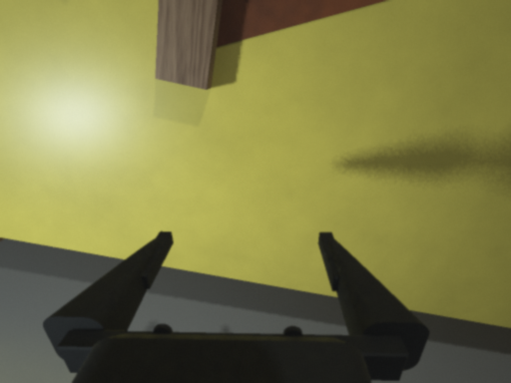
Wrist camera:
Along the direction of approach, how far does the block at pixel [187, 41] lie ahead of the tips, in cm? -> 7.9 cm
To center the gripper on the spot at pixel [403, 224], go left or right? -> right
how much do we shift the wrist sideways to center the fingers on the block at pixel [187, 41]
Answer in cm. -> left: 3.9 cm
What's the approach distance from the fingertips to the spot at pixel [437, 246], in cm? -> 9.8 cm
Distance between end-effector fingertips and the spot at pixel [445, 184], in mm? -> 186 mm
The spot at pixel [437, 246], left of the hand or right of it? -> right
